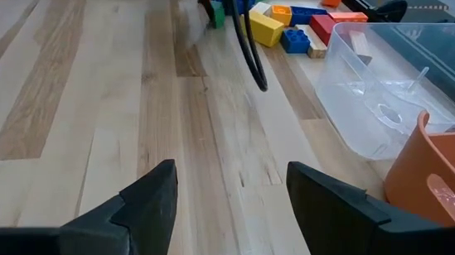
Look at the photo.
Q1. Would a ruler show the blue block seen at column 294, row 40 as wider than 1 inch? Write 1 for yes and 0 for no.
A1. 1

